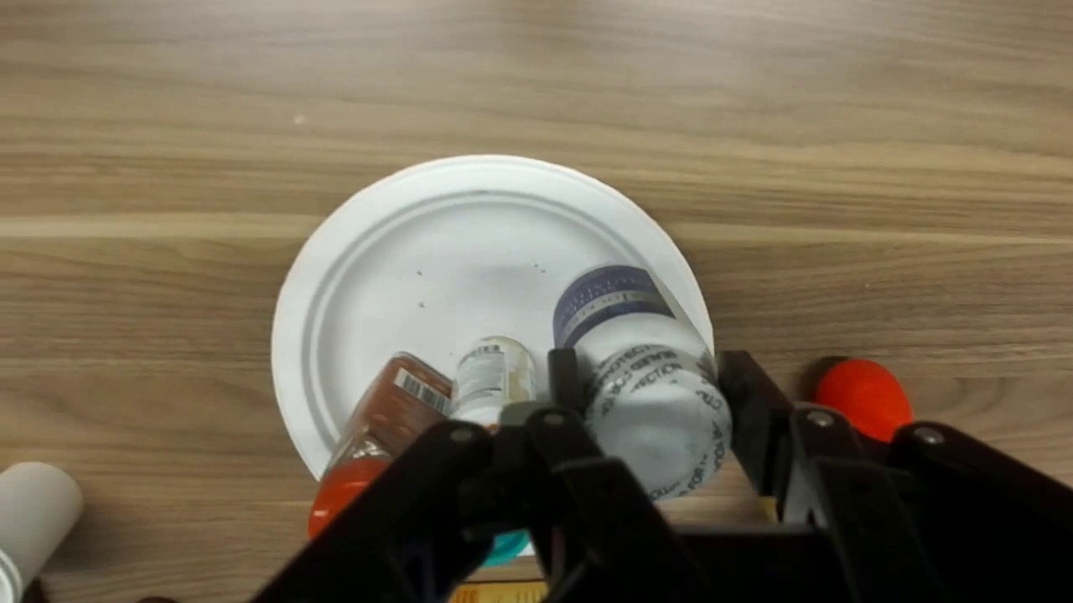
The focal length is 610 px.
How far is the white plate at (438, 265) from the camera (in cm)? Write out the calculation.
Physical size: about 19.6 cm
Opposite edges: (272, 352), (658, 226)
Size in pixels = sqrt((658 - 272)^2 + (352 - 226)^2) = 406 px
Depth = focal length * physical size / size in pixels = 610 * 19.6 / 406 = 29.4 cm
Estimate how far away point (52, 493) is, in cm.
32.5
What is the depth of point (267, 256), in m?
0.303
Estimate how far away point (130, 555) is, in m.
0.360
